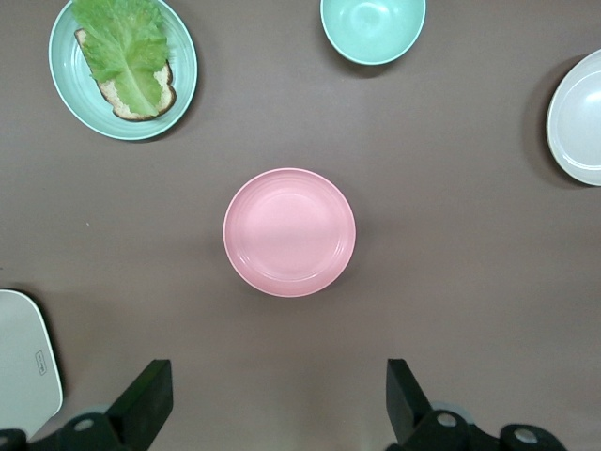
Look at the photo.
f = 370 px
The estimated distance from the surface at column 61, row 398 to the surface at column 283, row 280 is 424 mm.
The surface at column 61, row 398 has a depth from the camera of 602 mm.
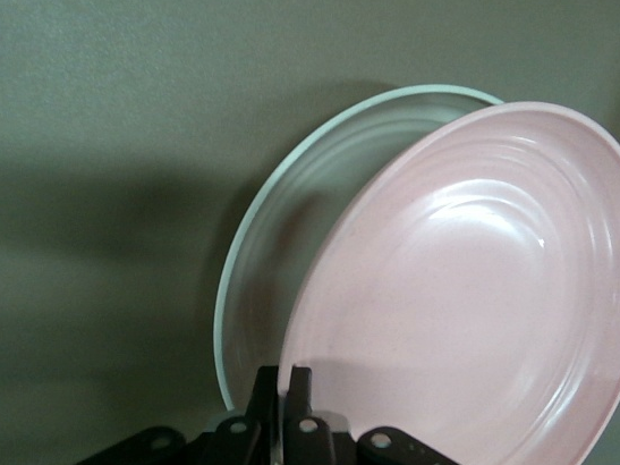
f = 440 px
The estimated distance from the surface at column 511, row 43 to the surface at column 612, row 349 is 156 mm.
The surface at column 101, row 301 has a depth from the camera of 171 mm.
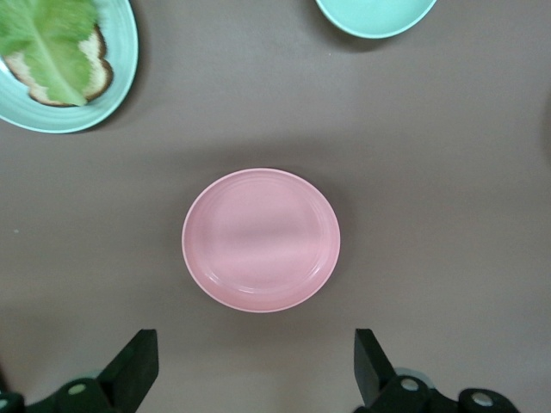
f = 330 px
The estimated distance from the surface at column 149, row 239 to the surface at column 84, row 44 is 233 mm.
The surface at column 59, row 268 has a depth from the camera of 443 mm.
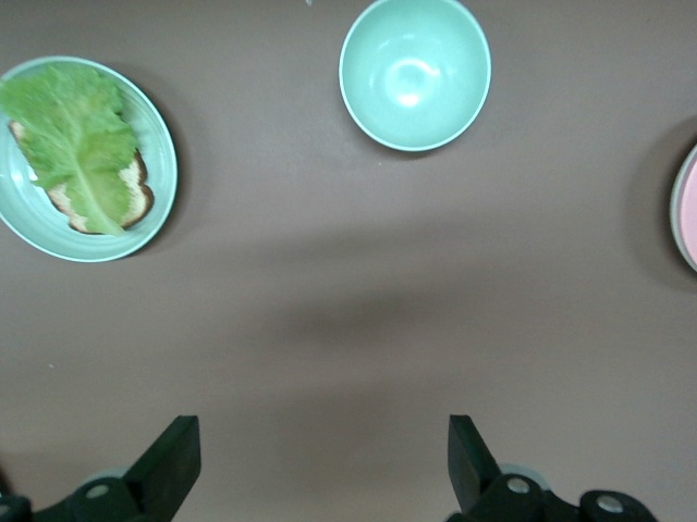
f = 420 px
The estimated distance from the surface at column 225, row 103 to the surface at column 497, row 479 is 423 mm.
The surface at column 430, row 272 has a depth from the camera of 464 mm.
